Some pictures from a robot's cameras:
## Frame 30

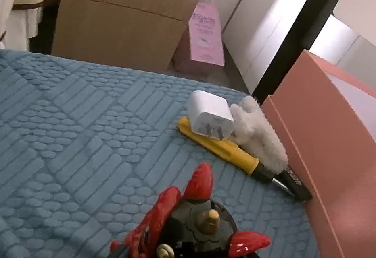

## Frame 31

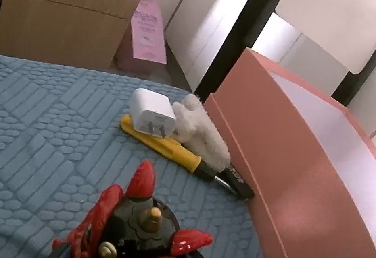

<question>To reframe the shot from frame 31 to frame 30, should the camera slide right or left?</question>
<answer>Left.</answer>
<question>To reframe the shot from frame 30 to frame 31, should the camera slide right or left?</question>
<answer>Right.</answer>
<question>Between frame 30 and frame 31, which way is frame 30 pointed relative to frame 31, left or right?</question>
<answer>Left.</answer>
